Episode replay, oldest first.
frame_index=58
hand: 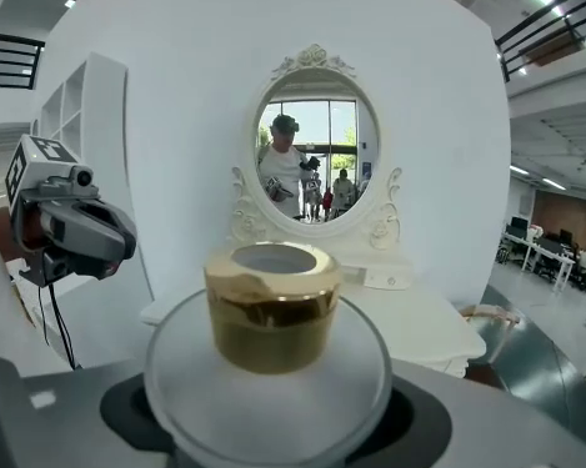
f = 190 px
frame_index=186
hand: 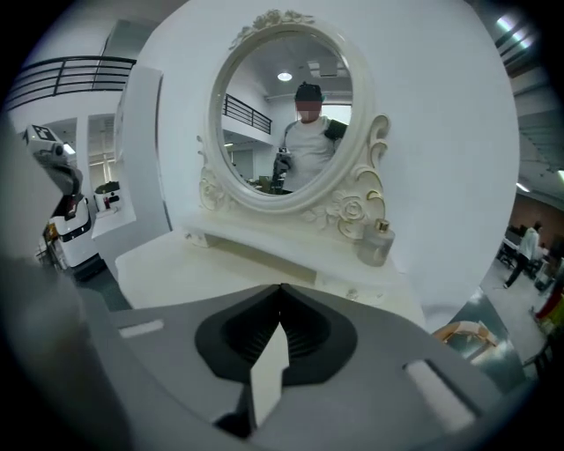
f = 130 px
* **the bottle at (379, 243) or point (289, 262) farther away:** Point (289, 262).
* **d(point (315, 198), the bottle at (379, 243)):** 188 millimeters.
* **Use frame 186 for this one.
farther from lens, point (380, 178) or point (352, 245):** Point (352, 245).
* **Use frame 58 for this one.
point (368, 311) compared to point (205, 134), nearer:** Point (368, 311).
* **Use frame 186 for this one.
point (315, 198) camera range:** 341 millimeters.
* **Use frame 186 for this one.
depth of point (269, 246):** 349 millimeters.
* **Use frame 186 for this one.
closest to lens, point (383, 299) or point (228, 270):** Point (383, 299).
